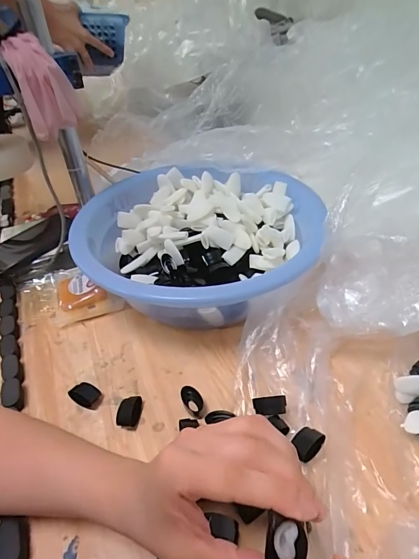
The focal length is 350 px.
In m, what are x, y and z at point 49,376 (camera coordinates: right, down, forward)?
(-0.197, 0.120, 0.432)

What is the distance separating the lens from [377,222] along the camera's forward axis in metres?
0.588

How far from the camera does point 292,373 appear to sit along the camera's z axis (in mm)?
395

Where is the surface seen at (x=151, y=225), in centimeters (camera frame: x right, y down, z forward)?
(-9.3, -8.6, 56.2)

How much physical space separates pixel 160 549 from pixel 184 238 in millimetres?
388

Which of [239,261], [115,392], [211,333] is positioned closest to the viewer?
[115,392]

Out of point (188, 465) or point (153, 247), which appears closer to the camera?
point (188, 465)

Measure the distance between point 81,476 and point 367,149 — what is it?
1.795ft

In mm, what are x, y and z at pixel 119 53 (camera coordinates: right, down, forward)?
(-227, -568, 885)

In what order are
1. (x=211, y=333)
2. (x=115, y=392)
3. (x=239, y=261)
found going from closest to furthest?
(x=115, y=392), (x=211, y=333), (x=239, y=261)

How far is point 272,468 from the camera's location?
7.56 inches

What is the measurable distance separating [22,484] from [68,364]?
0.182 m

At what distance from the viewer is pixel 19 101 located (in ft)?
1.426

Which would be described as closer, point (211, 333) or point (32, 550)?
point (32, 550)

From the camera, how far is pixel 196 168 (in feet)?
2.006

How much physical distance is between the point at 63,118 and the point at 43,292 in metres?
0.257

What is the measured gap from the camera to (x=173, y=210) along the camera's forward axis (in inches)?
22.59

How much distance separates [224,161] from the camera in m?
0.592

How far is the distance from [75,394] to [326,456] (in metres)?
0.267

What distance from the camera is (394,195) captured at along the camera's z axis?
56.1 centimetres

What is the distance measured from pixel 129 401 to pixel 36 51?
43.1 centimetres

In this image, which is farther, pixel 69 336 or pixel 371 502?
pixel 69 336

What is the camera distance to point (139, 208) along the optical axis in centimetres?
57.1
